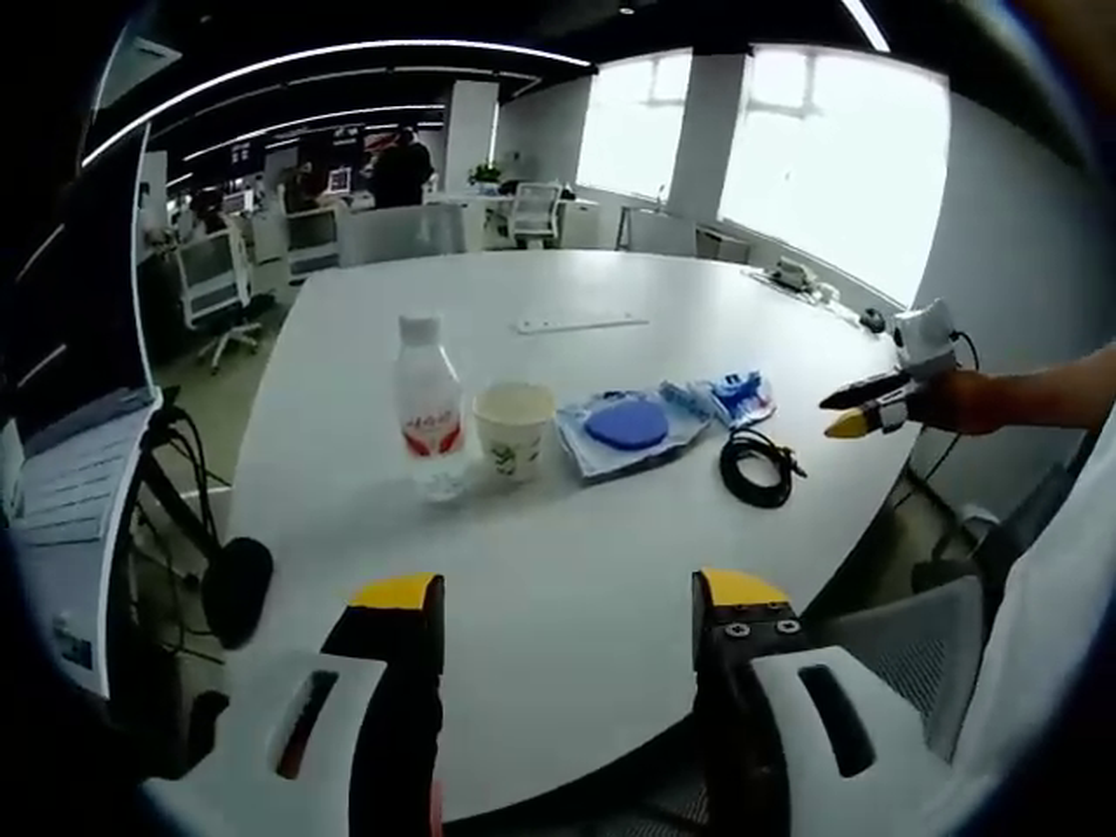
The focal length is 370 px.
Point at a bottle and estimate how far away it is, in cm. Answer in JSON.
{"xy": [428, 387], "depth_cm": 25.0}
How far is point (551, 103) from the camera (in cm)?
397.8
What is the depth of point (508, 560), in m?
0.285
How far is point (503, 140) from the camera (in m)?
5.124
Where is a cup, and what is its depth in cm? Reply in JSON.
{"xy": [513, 410], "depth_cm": 35.0}
